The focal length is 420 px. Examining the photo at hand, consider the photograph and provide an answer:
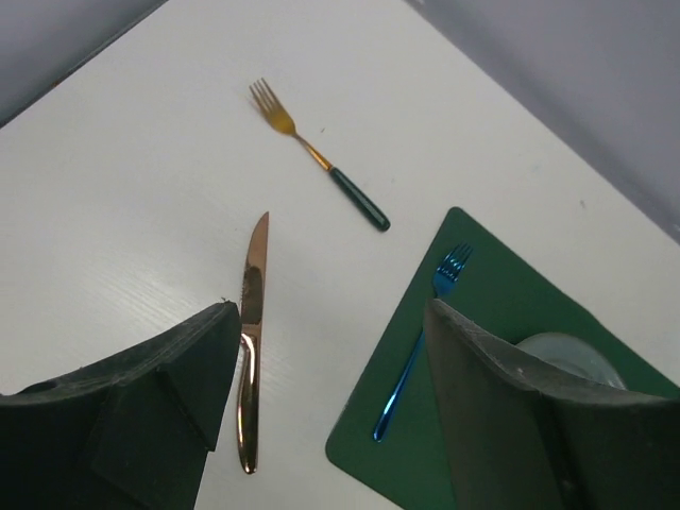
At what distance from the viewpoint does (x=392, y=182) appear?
17.54 inches

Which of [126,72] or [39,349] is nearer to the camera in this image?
[39,349]

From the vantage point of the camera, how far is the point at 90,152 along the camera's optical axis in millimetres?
338

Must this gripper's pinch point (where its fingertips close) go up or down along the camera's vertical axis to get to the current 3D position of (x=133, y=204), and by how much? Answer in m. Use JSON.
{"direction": "up", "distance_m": 0.061}

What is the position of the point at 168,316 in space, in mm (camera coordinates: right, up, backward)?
(-139, -45, -327)

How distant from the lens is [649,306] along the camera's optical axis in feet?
1.806

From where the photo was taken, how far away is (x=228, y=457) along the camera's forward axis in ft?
1.038

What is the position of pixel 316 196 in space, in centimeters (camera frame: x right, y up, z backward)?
(-2.8, 6.1, -40.6)

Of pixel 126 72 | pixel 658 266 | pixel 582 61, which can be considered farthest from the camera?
pixel 658 266

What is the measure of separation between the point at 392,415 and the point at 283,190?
0.231 m

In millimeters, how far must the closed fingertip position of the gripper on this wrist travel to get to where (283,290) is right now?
224

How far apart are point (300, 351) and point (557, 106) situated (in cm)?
51.1

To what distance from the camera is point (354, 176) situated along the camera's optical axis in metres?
0.429

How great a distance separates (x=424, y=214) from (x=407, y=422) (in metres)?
0.212

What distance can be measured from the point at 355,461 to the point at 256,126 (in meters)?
0.319

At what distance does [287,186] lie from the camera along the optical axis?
39.7 cm

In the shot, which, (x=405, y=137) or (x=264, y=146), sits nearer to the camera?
(x=264, y=146)

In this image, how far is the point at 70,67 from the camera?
372 millimetres

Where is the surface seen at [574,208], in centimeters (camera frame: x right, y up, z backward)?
(30.5, 6.7, -54.7)

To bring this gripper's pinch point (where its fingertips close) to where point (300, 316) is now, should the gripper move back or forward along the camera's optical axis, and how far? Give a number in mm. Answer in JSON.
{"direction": "forward", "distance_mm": 218}

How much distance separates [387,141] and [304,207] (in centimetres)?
13.2

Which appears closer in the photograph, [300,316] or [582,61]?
[300,316]

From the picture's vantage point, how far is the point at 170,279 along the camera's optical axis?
1.098ft

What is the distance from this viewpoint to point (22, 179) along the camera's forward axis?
31.5 centimetres

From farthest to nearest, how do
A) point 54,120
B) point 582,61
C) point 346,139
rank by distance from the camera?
point 582,61, point 346,139, point 54,120

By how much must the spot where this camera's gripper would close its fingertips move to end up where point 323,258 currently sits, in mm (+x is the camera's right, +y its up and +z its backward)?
(-15, 17, -242)
